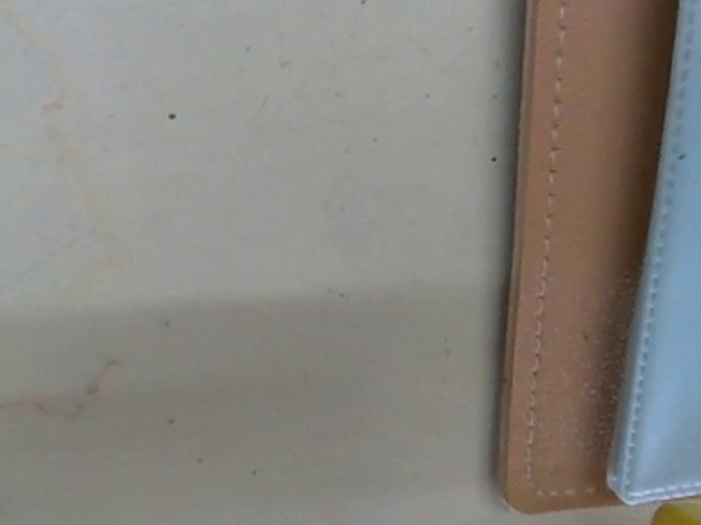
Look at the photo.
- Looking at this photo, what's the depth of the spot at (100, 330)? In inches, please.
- 3.7 in
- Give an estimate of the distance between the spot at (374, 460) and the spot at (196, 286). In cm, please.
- 3.8 cm
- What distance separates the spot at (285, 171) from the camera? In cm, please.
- 9.4 cm
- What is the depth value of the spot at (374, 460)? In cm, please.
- 10.8 cm
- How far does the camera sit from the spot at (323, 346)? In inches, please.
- 4.0 in
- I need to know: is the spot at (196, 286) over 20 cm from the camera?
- nope
